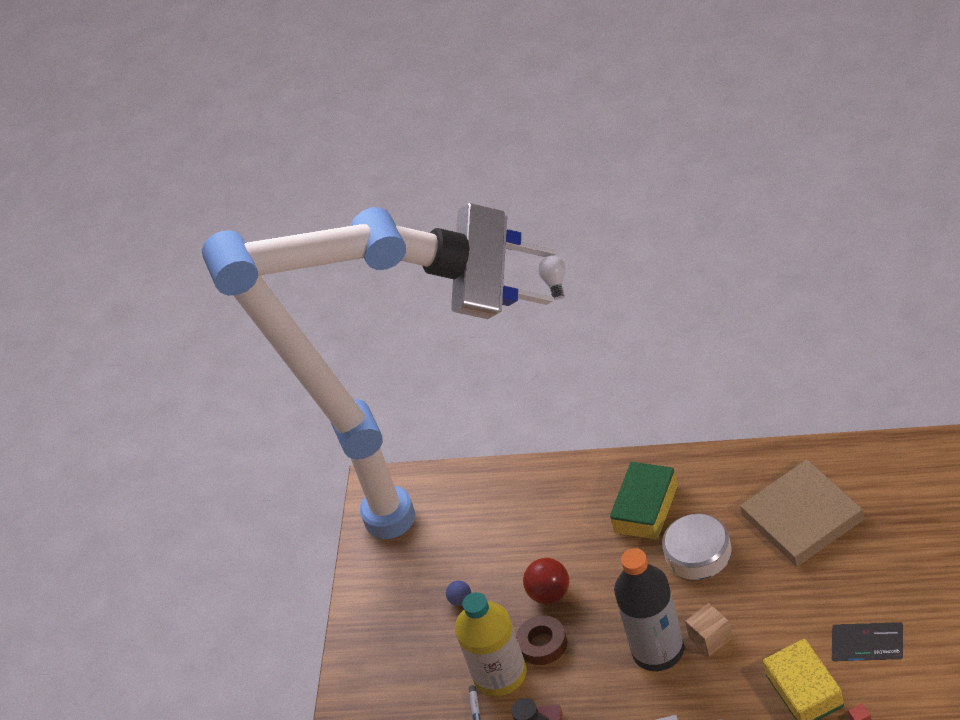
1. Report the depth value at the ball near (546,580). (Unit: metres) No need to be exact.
3.3
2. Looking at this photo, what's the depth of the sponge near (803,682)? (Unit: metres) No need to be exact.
3.1
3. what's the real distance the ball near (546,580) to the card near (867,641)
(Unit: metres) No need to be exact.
0.4
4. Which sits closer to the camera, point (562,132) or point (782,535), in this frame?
point (782,535)
